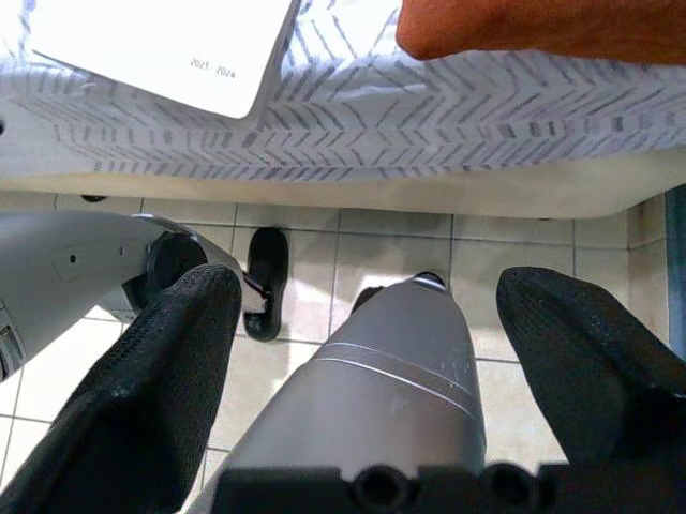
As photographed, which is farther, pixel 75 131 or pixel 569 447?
pixel 75 131

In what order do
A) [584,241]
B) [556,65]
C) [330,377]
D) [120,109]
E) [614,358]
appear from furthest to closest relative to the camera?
[584,241] > [120,109] > [556,65] > [330,377] > [614,358]

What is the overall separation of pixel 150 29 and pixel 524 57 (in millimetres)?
244

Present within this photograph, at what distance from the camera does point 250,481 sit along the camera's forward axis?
5.0cm

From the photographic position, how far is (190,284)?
3.47 inches

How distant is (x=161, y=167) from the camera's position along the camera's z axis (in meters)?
0.469

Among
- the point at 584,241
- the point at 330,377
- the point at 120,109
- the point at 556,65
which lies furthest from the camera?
the point at 584,241

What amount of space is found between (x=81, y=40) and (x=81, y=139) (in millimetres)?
144

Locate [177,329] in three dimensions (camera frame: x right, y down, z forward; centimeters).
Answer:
(-2.7, 1.2, 7.1)

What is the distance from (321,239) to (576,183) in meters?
0.378

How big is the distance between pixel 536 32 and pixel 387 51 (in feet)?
0.383

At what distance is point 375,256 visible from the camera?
68.2 centimetres

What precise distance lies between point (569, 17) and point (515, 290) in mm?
136

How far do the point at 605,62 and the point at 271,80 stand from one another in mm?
211

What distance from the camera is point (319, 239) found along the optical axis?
69.9 cm

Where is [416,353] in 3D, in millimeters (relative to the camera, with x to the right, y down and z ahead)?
(31, 42, 186)

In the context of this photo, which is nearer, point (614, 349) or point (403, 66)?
point (614, 349)

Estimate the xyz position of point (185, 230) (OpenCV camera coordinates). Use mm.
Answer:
(-145, -22, 404)

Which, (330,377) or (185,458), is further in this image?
(330,377)

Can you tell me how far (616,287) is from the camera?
624mm

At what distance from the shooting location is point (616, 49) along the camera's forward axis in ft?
0.624

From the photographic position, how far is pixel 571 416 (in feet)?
0.247

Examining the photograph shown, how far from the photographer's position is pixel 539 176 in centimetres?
42.4
